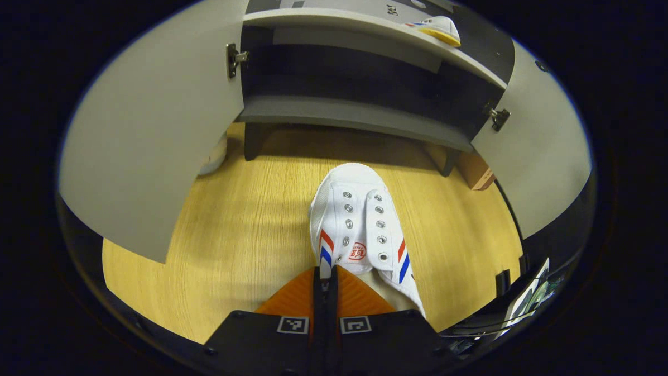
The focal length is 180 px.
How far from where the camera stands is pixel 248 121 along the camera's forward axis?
221 mm

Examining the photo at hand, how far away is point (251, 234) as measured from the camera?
0.23 m

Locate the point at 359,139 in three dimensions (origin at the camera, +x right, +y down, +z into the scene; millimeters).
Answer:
(63, -132, 411)

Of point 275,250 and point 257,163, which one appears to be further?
point 257,163

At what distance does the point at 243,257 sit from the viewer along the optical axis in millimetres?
210

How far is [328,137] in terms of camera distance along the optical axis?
39.5cm

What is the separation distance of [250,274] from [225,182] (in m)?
0.19

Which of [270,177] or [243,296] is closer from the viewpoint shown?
[243,296]

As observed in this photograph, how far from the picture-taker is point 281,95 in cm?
26.2

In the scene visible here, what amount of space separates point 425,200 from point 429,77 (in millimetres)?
409

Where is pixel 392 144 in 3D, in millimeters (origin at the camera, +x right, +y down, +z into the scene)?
(147, -124, 422)

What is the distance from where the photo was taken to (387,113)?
27.5cm

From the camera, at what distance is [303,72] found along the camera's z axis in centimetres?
36.1

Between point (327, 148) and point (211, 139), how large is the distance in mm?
245

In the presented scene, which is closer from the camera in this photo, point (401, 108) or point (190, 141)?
point (190, 141)

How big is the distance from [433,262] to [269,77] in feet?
1.81

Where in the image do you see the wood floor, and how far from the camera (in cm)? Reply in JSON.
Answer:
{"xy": [218, 253], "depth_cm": 20.3}

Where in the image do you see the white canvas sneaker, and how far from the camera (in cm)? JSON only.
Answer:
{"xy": [357, 226], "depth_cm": 15.8}

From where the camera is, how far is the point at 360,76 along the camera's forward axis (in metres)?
0.39
